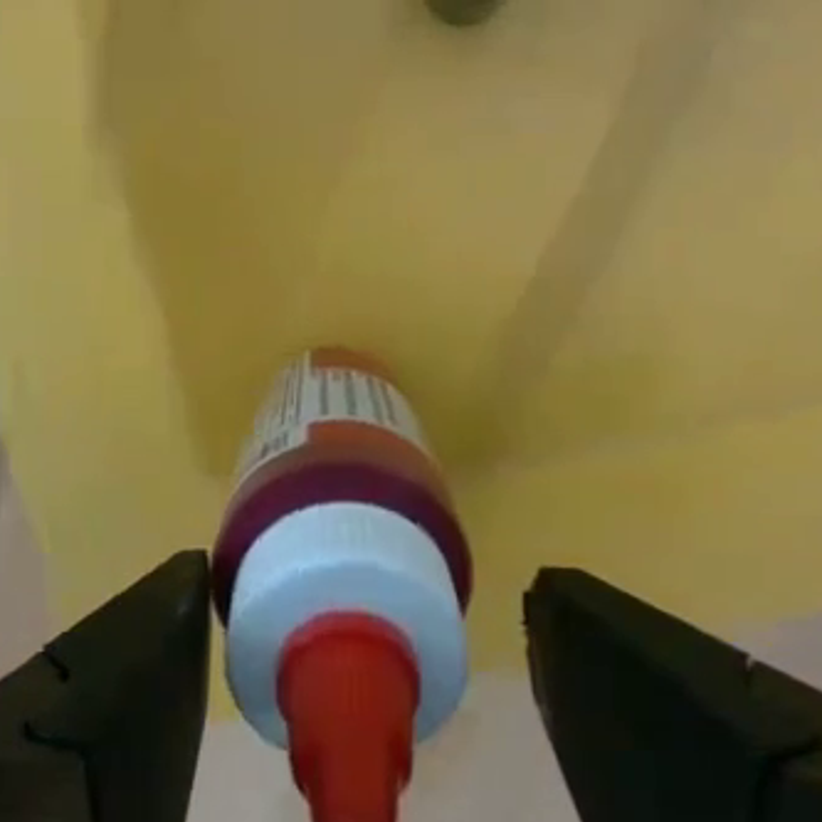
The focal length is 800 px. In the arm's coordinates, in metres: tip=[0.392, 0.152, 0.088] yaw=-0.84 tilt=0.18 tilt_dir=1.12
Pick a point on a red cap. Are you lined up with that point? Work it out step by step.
Red cap: at (351, 702)
Spot straight below the gripper: (379, 591)
Offset right in the picture ≈ -0.002 m
Offset up in the picture ≈ 0.003 m
Picture right, in the arm's axes = (cos(yaw), sin(yaw)) = (cos(-0.84), sin(-0.84)) = (0.667, -0.745)
Picture up, in the arm's axes = (-sin(yaw), cos(yaw)) = (0.745, 0.667)
Move = offset right × picture right + offset up × picture up = -0.002 × (0.667, -0.745) + 0.003 × (0.745, 0.667) = (0.001, 0.003) m
Goal = tip + move = (0.392, 0.152) + (0.001, 0.003) = (0.393, 0.155) m
Length of the move = √(0.001² + 0.003²) = 0.003 m
Lined up (within 0.02 m)? 0.003 < 0.02, so yes
